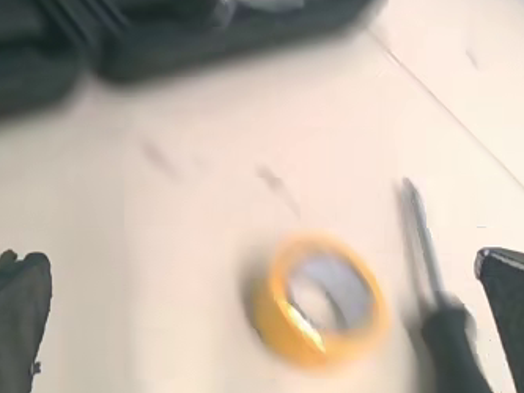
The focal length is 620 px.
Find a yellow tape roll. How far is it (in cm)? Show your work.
Pixel: (321, 313)
Edges: (272, 261), (363, 351)
Apparent span = √((363 - 272)² + (351 - 261)²) = 128 px
Real span ≈ 4.2 cm
Distance = focal length · real span / apparent span = 620 · 4.2 / 128 = 20.3 cm
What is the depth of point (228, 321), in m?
0.210
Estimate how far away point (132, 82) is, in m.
0.260
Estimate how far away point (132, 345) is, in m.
0.192
